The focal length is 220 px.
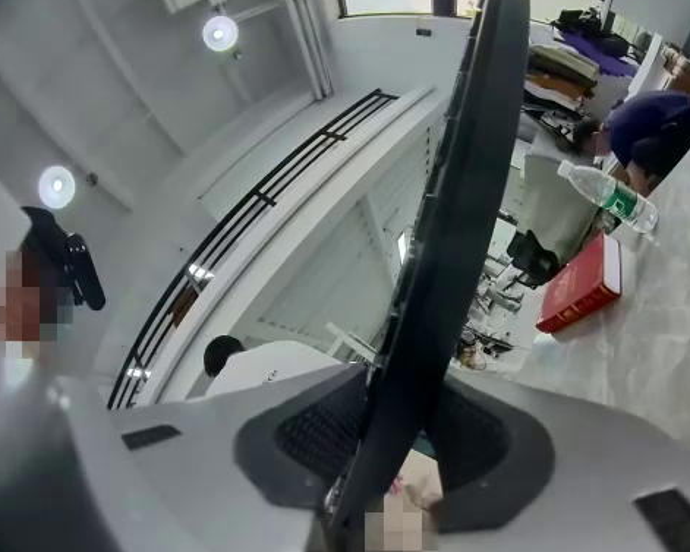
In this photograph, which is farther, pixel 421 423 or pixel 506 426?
pixel 421 423

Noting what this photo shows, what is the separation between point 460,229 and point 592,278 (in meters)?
0.233

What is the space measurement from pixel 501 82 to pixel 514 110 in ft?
0.047

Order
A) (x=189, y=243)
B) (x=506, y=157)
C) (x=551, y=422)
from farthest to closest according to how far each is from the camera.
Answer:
(x=189, y=243)
(x=506, y=157)
(x=551, y=422)

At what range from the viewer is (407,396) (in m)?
0.087

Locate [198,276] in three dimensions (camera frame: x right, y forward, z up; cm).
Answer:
(-126.7, 182.7, -1.3)

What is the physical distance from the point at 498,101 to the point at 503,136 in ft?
0.054

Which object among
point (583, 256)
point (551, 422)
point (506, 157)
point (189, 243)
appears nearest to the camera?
point (551, 422)

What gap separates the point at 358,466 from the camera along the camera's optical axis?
9.8 cm

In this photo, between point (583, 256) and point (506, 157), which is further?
point (583, 256)

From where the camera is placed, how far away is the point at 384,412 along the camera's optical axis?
90 mm

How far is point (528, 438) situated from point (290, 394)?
0.075 metres

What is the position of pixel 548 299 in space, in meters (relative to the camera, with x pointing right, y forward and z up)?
(0.295, 0.240, -0.040)

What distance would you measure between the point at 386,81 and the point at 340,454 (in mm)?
3118

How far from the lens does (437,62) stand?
1.538 m

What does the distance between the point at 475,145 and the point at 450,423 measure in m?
0.113

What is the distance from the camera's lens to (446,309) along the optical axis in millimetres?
76

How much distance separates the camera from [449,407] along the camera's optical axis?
0.256 feet

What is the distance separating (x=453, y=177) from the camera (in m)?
0.069

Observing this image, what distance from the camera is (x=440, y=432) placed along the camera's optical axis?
84 millimetres

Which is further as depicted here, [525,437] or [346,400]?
[346,400]

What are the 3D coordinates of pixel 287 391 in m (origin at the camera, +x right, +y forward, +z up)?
(-0.022, 0.077, -0.041)

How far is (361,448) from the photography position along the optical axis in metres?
0.096
